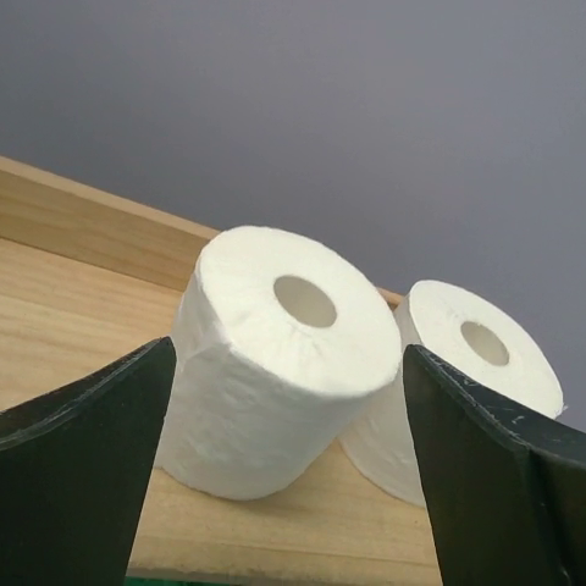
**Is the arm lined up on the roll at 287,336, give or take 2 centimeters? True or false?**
false

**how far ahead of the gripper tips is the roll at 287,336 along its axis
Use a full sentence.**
In the gripper's forward direction, the gap from the tips to the roll at 287,336 measures 3.9 centimeters.

